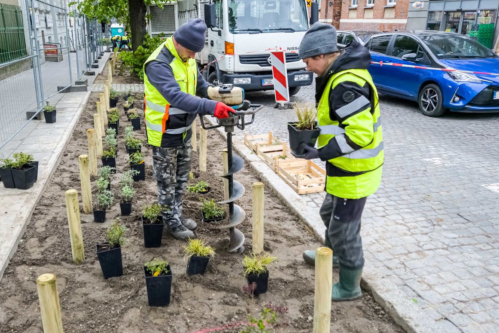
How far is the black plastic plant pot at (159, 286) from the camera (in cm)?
347.1
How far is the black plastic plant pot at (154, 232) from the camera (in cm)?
439.5
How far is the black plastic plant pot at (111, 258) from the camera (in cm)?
388.1
